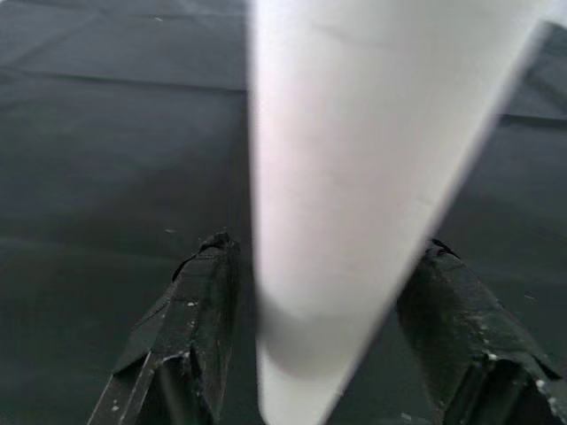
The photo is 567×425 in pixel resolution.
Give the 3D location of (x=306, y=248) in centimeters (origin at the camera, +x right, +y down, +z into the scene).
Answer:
(0.4, 0.7, 6.6)

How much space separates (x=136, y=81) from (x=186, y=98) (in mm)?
70

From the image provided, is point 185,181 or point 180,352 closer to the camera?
point 180,352

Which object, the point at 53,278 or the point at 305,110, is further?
the point at 53,278

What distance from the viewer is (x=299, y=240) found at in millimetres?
65

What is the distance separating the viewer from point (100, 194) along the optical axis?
0.24 metres

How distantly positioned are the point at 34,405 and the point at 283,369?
0.368 feet

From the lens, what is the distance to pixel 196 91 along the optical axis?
35.5 cm

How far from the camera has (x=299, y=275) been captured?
0.232 ft

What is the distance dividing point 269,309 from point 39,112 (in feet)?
1.10

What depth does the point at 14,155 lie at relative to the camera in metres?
0.27

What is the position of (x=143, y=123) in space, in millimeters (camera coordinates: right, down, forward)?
(-124, -73, 308)

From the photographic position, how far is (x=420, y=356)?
0.08 m

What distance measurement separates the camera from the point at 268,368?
10.2 cm

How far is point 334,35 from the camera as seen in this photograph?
4.9 cm

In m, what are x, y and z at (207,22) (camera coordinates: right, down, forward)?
(-0.116, -0.271, 0.523)

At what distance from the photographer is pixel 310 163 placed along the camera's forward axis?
57 millimetres

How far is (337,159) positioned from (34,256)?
207mm

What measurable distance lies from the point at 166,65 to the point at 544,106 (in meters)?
0.41

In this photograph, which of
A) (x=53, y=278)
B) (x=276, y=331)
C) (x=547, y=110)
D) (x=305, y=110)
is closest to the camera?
(x=305, y=110)

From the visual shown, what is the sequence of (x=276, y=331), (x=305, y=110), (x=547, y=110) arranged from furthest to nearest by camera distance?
(x=547, y=110) → (x=276, y=331) → (x=305, y=110)

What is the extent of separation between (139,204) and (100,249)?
1.58 inches

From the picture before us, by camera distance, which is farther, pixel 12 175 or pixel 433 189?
pixel 12 175
